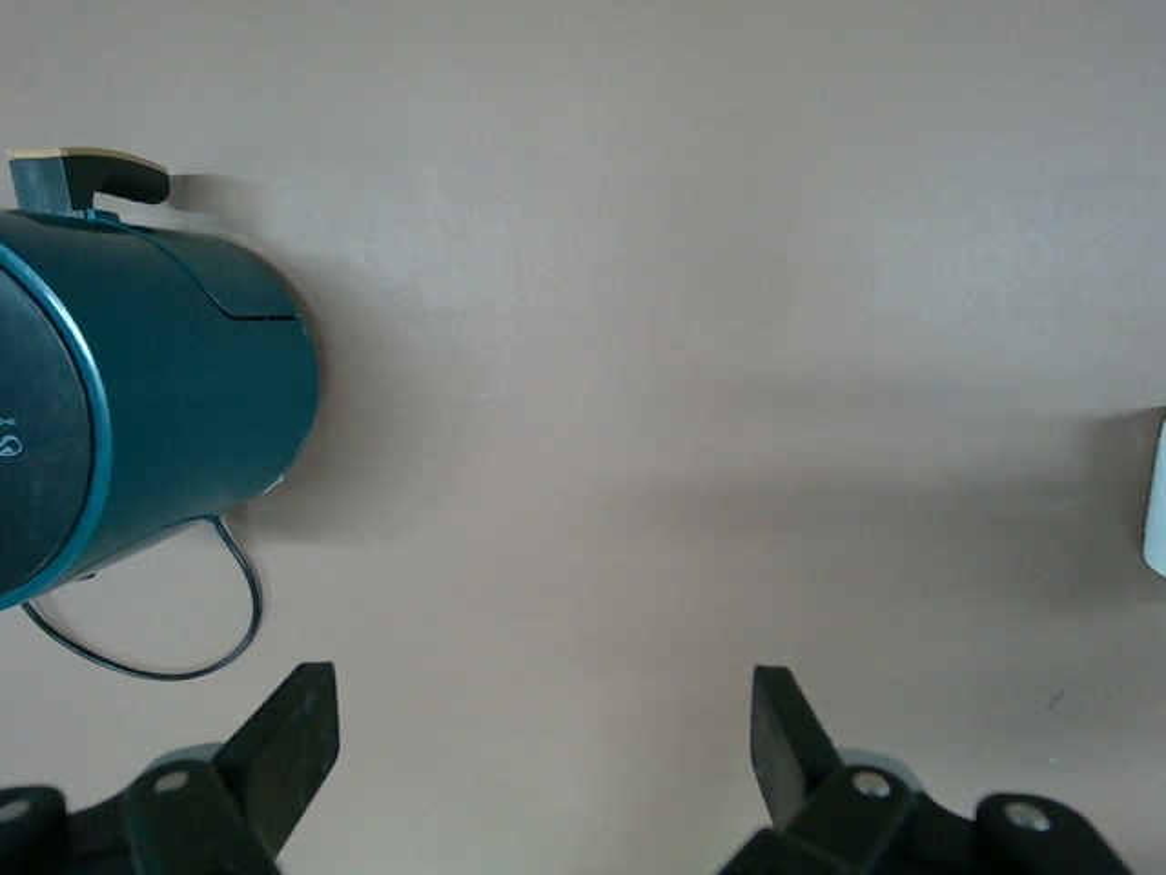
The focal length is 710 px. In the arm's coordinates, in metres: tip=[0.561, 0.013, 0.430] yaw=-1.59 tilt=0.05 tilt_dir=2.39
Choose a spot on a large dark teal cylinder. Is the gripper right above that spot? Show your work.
Large dark teal cylinder: pixel (179, 418)
Going straight down, the gripper lands at: (595, 452)
Error right in the picture ≈ -0.235 m
Error up in the picture ≈ 0.051 m
Picture right, in the arm's axes = (cos(yaw), sin(yaw)) = (cos(-1.59), sin(-1.59)) = (-0.019, -1.000)
Picture up, in the arm's axes = (-sin(yaw), cos(yaw)) = (1.000, -0.019)
Move = error right · picture right + error up · picture up = -0.235 · (-0.019, -1.000) + 0.051 · (1.000, -0.019) = (0.055, 0.234) m
New position = tip + move = (0.561, 0.013) + (0.055, 0.234) = (0.616, 0.247) m
Distance to move = √(0.055² + 0.234²) = 0.240 m
Lined up (within 0.02 m)? 0.240 ≥ 0.02, so no
